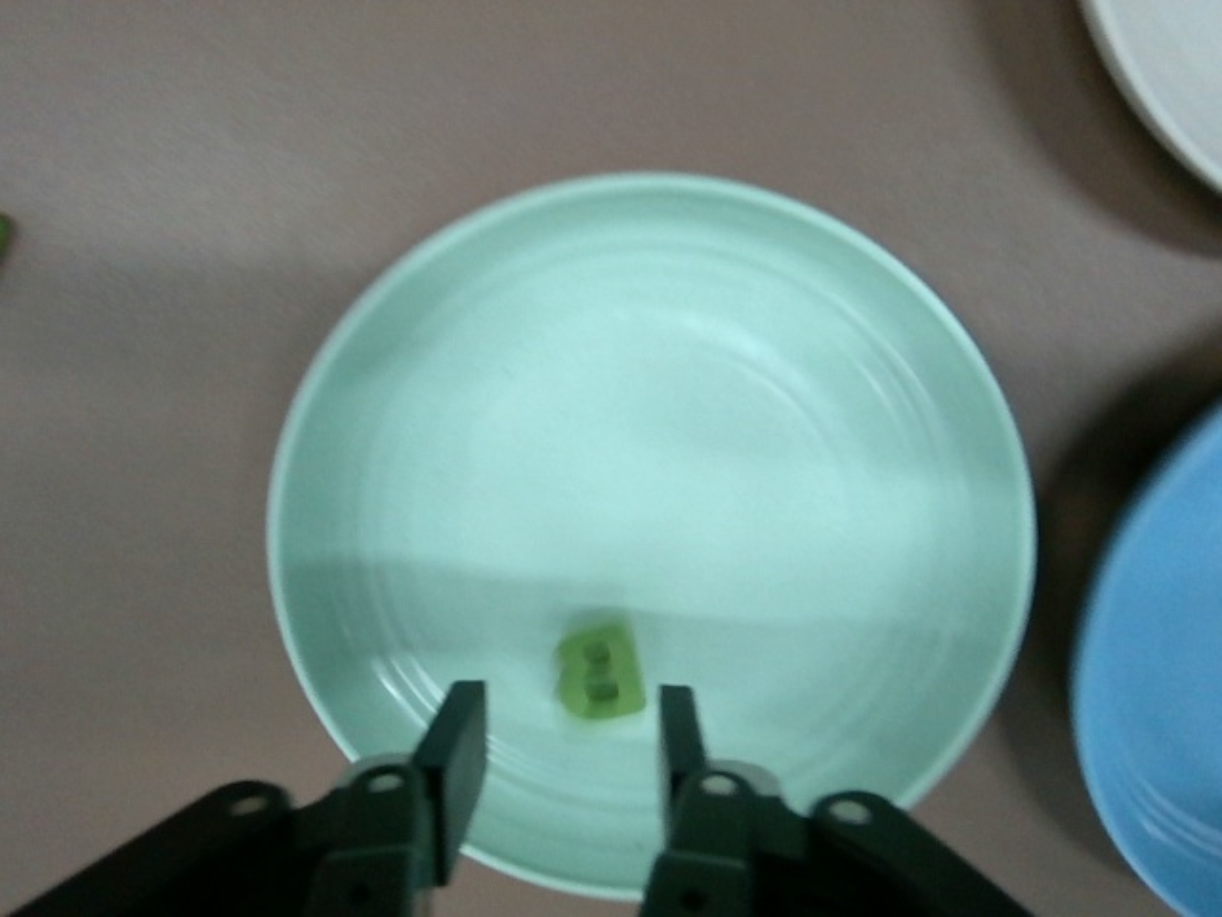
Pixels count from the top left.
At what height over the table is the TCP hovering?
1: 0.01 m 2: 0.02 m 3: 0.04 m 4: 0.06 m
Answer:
4
